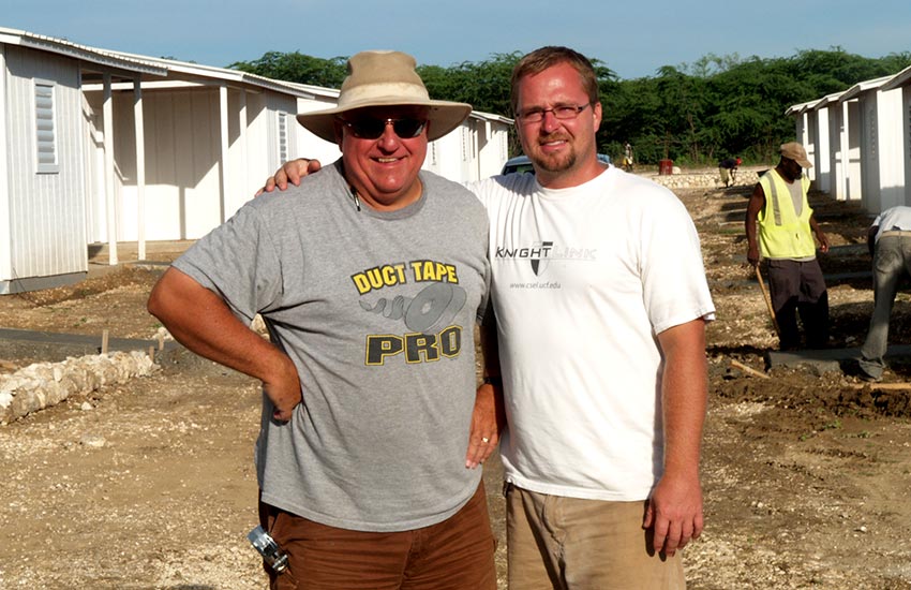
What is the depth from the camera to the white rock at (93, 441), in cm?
810.9
